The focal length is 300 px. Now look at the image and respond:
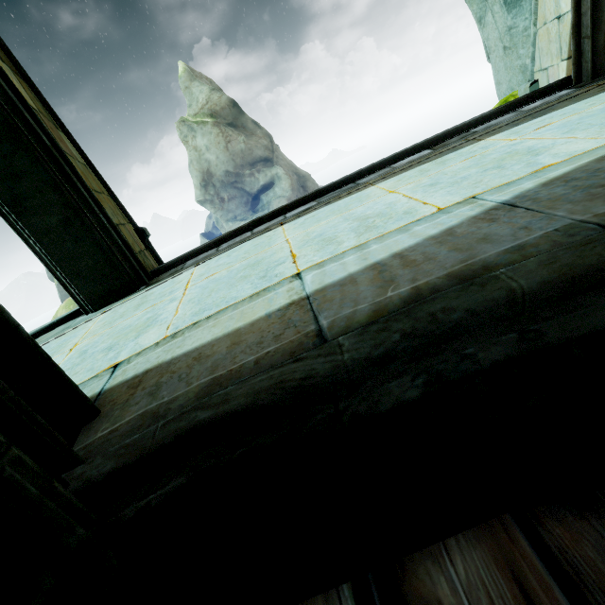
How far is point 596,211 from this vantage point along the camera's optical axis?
0.82 m

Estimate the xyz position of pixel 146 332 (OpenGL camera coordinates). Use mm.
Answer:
(-882, -168, -1706)

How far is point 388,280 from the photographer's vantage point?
991 mm

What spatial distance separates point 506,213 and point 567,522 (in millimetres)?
906

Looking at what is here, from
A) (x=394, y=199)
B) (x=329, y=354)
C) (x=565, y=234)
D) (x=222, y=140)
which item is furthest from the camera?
(x=222, y=140)

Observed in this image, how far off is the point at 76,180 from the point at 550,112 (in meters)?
4.37

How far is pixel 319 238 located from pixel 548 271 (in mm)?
1430

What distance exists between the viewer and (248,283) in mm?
1701

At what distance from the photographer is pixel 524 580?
671 millimetres

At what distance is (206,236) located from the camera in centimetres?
6075

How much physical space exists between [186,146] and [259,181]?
11003mm

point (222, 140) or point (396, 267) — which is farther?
point (222, 140)

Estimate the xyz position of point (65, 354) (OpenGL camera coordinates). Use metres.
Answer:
(-1.65, -0.36, -2.11)

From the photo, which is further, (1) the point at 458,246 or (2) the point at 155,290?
(2) the point at 155,290

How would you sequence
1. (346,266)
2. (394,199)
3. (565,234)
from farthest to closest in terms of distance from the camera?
(394,199) → (346,266) → (565,234)

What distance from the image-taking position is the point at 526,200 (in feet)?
3.54

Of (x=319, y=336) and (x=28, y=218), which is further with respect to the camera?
(x=28, y=218)

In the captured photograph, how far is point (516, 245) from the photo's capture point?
2.77 ft

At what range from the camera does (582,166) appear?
113 centimetres

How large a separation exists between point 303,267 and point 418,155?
2.73 metres

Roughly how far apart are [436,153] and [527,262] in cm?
283

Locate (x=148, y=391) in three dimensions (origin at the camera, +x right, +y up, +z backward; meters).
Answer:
(-0.52, -0.30, -1.02)

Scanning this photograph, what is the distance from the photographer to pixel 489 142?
2.32m
